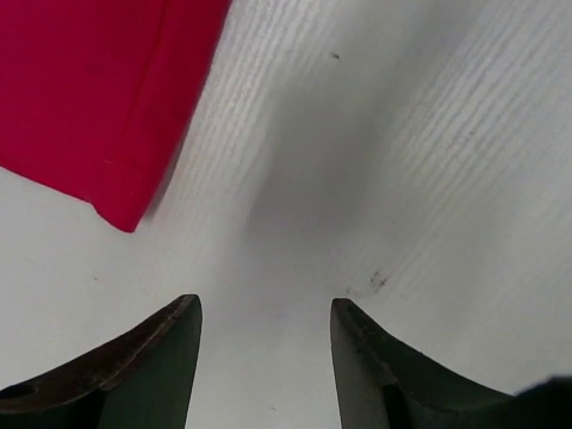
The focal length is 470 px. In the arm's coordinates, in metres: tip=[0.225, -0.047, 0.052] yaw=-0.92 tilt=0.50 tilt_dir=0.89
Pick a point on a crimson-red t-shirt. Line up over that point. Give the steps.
Crimson-red t-shirt: pixel (63, 70)
Going straight down, the gripper lands at: (281, 258)
Error right in the image ≈ -0.075 m
Error up in the image ≈ 0.070 m
Image right, in the arm's axes = (cos(yaw), sin(yaw)) = (cos(-0.92), sin(-0.92)) = (0.606, -0.796)
Image up, in the arm's axes = (-sin(yaw), cos(yaw)) = (0.796, 0.606)
Move = error right × image right + error up × image up = -0.075 × (0.606, -0.796) + 0.070 × (0.796, 0.606) = (0.010, 0.102) m
Target = tip + move = (0.225, -0.047) + (0.010, 0.102) = (0.235, 0.055) m
Length of the move = √(0.010² + 0.102²) = 0.102 m
Lined up already (within 0.02 m)? 0.102 ≥ 0.02, so no
